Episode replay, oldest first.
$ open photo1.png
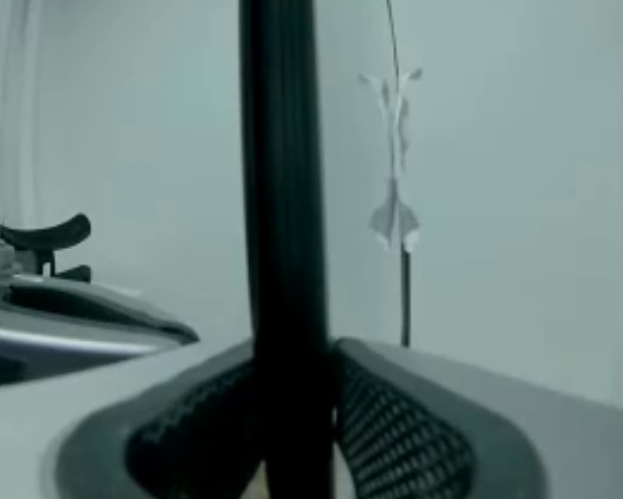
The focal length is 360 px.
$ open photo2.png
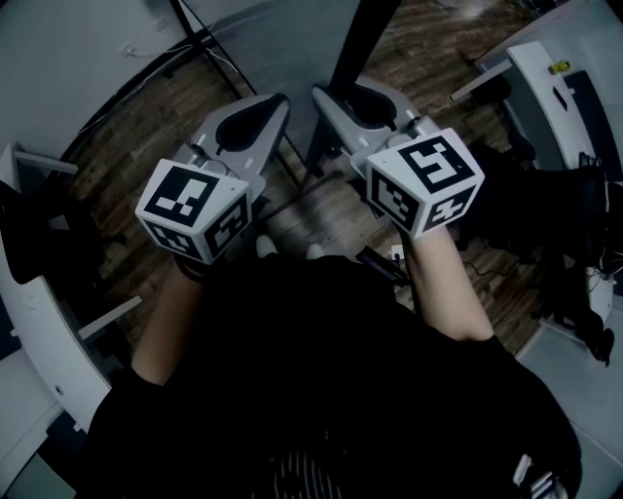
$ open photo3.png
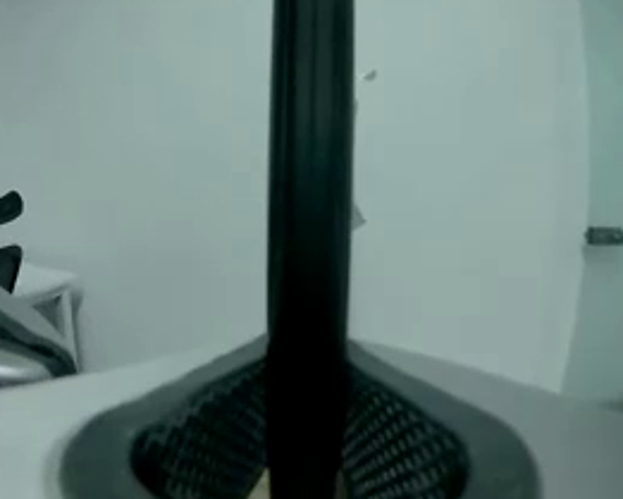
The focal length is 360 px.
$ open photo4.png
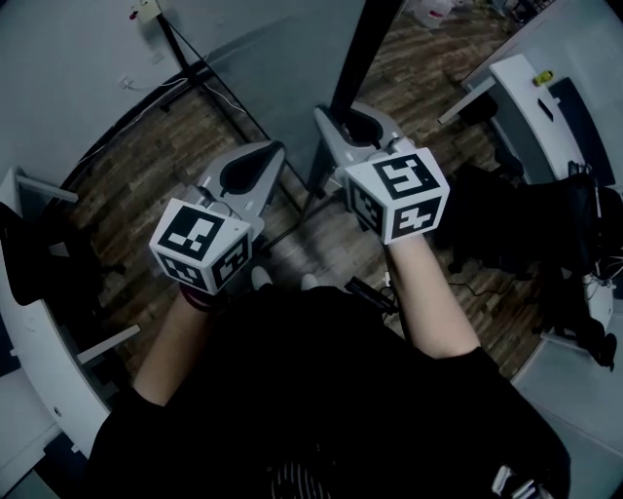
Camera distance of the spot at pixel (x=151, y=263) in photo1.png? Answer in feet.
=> 5.8
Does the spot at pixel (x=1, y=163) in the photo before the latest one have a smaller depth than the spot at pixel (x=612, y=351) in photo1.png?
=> No
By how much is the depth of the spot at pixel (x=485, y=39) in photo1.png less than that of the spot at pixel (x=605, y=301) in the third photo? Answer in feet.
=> 0.7
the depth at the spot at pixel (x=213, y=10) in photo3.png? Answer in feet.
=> 4.3
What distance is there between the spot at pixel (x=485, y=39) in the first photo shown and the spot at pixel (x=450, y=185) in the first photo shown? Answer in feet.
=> 2.0
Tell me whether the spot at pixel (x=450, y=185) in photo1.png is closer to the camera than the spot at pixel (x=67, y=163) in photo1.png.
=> Yes
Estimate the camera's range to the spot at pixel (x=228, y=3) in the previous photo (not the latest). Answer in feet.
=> 4.2
